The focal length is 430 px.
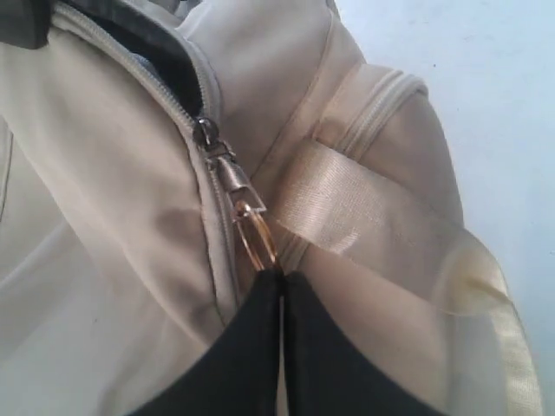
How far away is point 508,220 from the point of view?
269mm

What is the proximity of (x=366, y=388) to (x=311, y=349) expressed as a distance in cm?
1.4

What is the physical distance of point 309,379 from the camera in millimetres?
69

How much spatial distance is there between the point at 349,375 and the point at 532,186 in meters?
0.26

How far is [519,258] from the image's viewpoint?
25.6cm

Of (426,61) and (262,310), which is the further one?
(426,61)

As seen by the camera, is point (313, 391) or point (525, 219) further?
point (525, 219)

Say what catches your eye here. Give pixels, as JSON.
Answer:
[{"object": "webbing handle", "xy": [347, 201]}, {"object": "slider", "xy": [208, 137]}]

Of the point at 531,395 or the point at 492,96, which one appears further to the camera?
the point at 492,96

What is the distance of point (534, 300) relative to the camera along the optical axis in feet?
0.79

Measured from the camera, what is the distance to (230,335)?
0.08 m

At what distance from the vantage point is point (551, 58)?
31.0 cm

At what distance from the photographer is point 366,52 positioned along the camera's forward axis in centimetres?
37.3

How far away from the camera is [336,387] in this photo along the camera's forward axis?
0.217 feet

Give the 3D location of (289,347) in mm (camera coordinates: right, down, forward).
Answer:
(3, 34, 92)

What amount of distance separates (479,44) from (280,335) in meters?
0.32

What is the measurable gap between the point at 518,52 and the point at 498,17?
40mm

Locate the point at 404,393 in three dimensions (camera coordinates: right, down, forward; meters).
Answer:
(0.019, 0.031, 0.065)
